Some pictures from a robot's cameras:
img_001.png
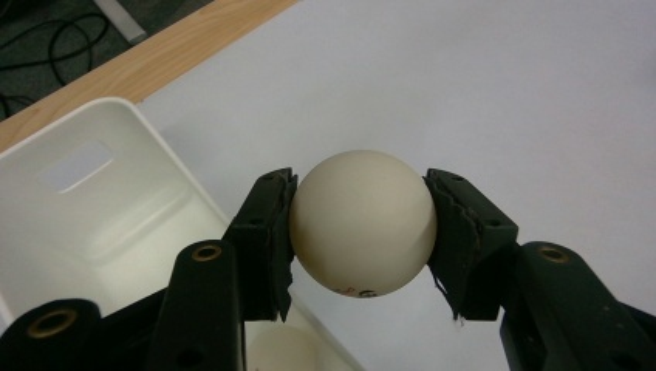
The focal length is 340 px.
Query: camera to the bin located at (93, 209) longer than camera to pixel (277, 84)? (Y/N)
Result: N
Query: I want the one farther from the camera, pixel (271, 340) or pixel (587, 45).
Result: pixel (587, 45)
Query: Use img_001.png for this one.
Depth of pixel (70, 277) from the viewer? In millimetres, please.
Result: 217 mm
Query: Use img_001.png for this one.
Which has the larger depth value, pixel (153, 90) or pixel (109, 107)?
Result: pixel (153, 90)
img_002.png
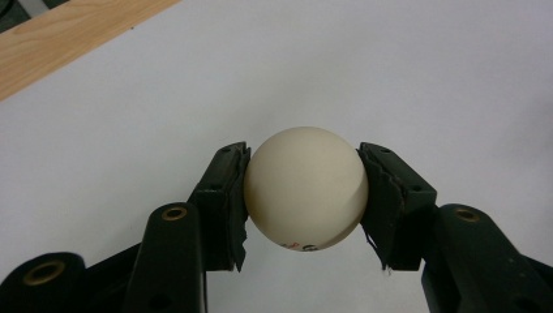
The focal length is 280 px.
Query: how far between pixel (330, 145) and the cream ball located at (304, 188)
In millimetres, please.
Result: 15 mm
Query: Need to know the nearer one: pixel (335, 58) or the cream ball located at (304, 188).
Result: the cream ball located at (304, 188)
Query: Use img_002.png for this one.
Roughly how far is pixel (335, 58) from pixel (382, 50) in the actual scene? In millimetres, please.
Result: 48 mm
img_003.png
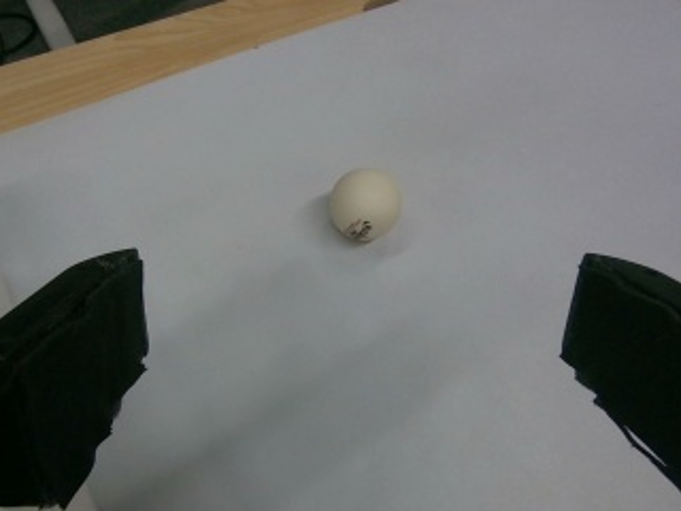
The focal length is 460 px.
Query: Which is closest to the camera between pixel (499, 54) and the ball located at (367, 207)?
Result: the ball located at (367, 207)
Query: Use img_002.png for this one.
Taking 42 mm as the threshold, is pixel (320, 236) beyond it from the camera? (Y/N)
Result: Y
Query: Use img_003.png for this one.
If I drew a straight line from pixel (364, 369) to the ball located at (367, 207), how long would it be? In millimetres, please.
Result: 84 mm
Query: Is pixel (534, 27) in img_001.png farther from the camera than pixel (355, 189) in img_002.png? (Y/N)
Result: Y
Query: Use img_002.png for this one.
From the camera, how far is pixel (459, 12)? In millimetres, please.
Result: 294 mm
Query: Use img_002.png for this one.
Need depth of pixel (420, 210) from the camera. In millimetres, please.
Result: 63 mm
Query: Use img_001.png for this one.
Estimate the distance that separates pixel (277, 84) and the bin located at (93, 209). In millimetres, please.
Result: 181 mm
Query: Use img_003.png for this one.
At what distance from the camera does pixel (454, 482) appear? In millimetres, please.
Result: 212 mm
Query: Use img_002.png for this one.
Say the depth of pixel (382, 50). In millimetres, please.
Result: 267 mm
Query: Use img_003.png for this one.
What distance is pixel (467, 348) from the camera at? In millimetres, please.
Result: 247 mm
